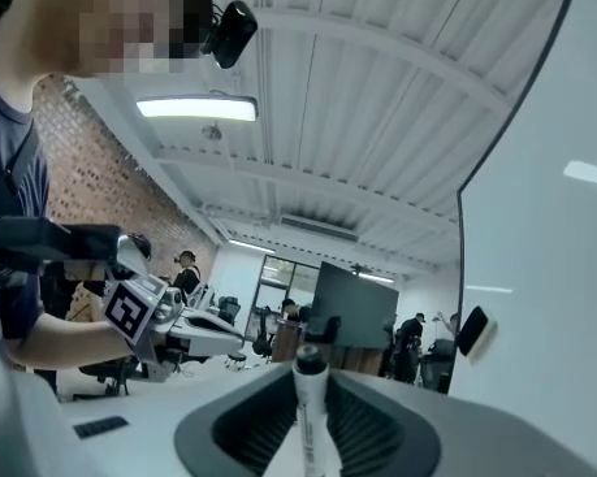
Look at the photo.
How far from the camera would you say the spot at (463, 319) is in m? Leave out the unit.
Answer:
0.37
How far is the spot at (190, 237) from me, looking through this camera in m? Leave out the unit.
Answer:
4.06
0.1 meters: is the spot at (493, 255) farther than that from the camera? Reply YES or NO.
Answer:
YES
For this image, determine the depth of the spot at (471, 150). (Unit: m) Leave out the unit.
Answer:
1.45
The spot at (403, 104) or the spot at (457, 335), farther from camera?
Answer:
spot at (403, 104)
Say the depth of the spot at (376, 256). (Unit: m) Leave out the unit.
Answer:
4.13
